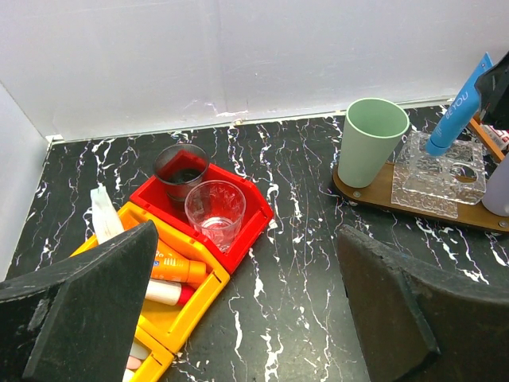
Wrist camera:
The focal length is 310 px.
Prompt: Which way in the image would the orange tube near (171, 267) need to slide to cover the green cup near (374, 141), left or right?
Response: Right

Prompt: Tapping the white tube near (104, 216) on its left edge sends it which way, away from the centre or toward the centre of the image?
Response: Toward the centre

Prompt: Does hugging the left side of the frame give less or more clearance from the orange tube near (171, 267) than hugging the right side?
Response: Less

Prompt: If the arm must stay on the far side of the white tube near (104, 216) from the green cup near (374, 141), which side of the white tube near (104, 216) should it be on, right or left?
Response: Left

